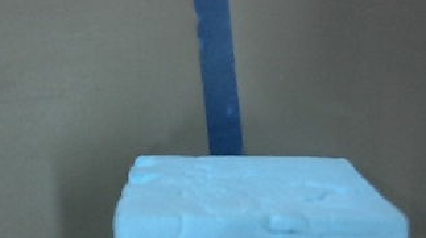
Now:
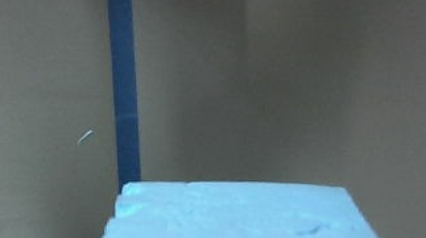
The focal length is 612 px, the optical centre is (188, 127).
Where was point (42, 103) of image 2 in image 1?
out of view
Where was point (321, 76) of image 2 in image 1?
out of view
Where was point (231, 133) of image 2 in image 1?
out of view
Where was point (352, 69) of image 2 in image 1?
out of view
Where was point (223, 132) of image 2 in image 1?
out of view
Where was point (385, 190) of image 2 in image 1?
out of view
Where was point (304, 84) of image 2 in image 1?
out of view
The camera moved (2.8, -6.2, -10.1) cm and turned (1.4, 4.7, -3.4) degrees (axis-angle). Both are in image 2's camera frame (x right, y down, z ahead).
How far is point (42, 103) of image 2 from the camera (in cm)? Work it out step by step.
In image 1: out of view, so can't triangulate
Estimated depth ≈ 26.3 cm
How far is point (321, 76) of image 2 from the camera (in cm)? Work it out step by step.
In image 1: out of view, so can't triangulate
Estimated depth ≈ 26.9 cm
